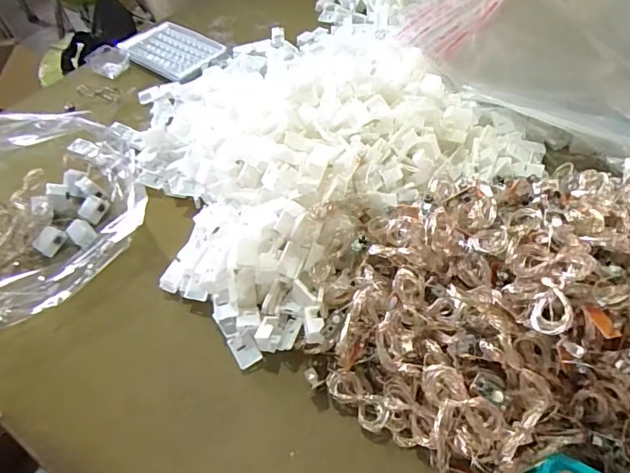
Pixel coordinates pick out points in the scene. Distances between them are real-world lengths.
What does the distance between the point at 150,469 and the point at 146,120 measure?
15.82 inches

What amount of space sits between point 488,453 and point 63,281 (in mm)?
349

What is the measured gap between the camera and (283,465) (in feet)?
1.07

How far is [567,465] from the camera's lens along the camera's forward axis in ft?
0.94

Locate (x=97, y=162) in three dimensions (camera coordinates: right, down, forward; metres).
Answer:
(-0.235, -0.080, 0.502)

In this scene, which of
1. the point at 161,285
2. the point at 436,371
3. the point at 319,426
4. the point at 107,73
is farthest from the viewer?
the point at 107,73

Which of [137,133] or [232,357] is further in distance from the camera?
[137,133]

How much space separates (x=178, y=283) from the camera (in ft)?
1.35

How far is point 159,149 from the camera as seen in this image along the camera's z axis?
518 millimetres

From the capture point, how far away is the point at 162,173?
0.51 metres

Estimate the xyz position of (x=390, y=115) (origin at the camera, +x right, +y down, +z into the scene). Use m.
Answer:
(0.075, -0.120, 0.460)

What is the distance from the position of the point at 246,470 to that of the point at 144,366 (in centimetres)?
12.5

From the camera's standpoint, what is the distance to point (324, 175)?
427 millimetres

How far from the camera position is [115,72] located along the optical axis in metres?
0.65

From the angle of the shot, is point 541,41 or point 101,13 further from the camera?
point 101,13

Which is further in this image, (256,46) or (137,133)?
(256,46)

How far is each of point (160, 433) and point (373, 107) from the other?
0.34 m

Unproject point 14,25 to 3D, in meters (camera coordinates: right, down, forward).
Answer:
(-1.305, -0.914, 2.012)

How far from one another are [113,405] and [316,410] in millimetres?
164

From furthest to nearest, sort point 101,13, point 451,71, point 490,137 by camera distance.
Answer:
point 101,13
point 451,71
point 490,137

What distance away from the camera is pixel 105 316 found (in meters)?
0.41

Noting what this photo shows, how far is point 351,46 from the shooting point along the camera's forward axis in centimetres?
60.3

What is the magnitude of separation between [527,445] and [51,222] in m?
0.47
